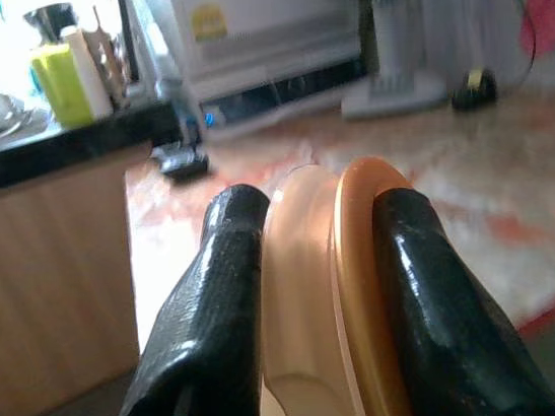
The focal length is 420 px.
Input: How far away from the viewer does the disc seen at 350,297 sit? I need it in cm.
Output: 7.1 cm
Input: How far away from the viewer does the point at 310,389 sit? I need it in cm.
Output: 8.1 cm
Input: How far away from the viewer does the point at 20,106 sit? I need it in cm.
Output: 120.2 cm
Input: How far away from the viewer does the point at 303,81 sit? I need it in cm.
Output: 111.4 cm
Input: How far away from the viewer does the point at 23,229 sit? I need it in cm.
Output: 103.1 cm
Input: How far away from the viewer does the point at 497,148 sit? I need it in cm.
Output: 56.7 cm
